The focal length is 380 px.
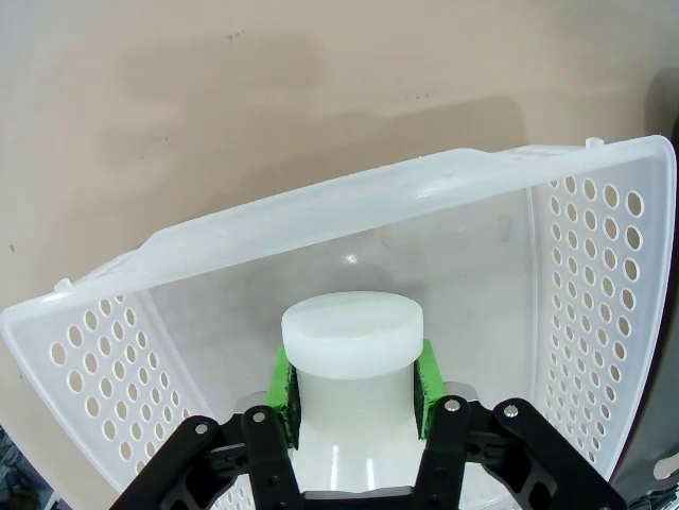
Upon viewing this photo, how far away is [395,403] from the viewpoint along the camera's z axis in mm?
128

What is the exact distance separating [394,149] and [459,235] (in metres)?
0.05

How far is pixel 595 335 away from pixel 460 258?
0.07 m

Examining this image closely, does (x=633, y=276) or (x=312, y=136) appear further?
(x=312, y=136)

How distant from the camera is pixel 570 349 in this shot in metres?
0.15

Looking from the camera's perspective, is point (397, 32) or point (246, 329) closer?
point (397, 32)

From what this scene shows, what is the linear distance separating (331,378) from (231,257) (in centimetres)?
6.2

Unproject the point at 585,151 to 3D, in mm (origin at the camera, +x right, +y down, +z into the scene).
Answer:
(59, -26, 77)

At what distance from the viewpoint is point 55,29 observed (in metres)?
0.12

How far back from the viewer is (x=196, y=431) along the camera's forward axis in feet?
0.32

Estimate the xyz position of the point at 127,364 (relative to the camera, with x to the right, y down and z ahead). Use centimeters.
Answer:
(-8.7, 4.3, 13.9)

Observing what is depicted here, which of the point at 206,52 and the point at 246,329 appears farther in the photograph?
the point at 246,329

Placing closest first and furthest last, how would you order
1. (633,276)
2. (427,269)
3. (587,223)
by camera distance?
(633,276)
(587,223)
(427,269)

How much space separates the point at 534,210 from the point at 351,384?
0.11 meters

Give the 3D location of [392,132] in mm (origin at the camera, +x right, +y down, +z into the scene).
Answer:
(21, -49, 143)

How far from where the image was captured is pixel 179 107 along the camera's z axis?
0.14m

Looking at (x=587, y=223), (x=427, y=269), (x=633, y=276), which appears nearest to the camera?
(x=633, y=276)

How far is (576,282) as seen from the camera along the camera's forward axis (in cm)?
14.0

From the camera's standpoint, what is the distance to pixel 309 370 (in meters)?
0.13

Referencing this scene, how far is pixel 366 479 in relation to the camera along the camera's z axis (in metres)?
0.13

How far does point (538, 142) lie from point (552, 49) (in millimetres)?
43

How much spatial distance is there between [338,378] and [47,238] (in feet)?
0.50

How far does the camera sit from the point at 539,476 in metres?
0.08
